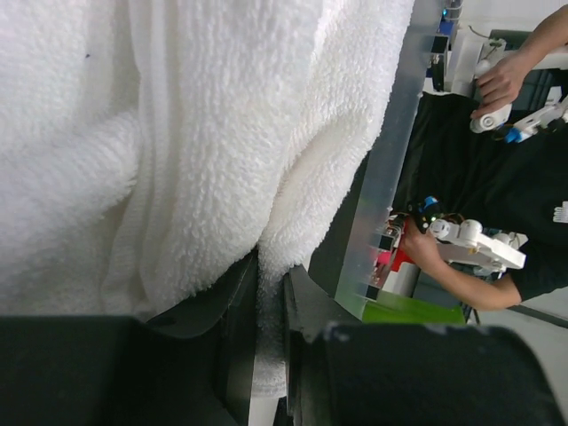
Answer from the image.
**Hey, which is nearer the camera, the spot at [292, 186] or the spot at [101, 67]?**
the spot at [101, 67]

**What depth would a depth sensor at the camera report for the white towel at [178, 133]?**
9.8 cm

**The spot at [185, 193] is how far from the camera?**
9.9 cm

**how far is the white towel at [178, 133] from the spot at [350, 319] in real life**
6.7 cm

